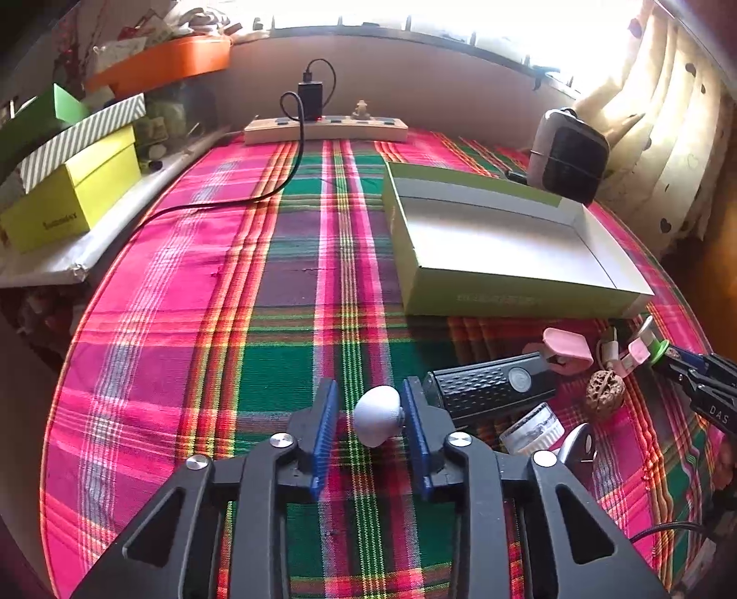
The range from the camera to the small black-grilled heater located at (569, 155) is 10.3 in.
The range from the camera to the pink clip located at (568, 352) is 5.0 in.
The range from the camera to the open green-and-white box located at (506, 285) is 5.6 in.
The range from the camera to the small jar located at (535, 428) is 3.9 in.
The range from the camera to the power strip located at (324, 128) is 14.2 in.
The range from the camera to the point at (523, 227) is 9.7 in.
